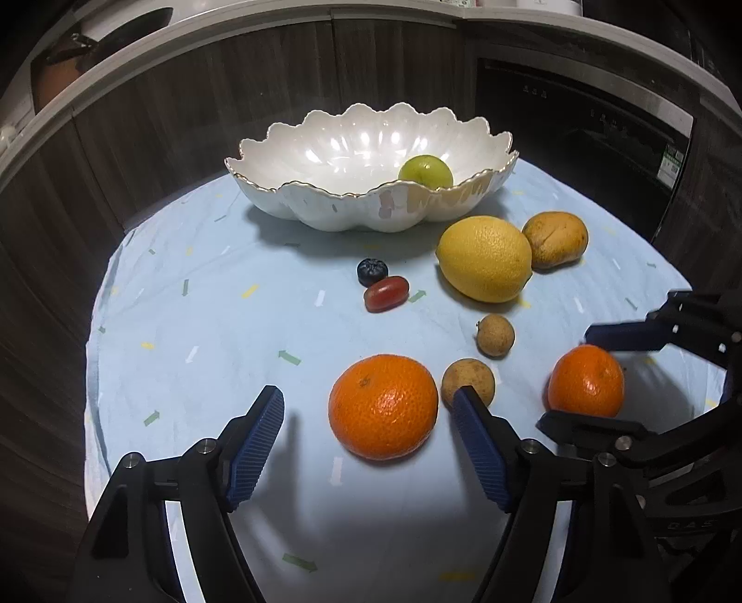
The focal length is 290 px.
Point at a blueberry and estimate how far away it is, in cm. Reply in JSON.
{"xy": [372, 271], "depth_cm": 18.7}
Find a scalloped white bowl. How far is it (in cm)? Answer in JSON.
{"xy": [328, 172], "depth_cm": 31.1}
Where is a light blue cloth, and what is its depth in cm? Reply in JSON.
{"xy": [181, 361], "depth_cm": 15.8}
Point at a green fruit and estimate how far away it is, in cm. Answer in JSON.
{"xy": [426, 170], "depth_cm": 20.8}
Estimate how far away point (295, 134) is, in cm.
30.3
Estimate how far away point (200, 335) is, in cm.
17.1
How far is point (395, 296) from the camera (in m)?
0.176
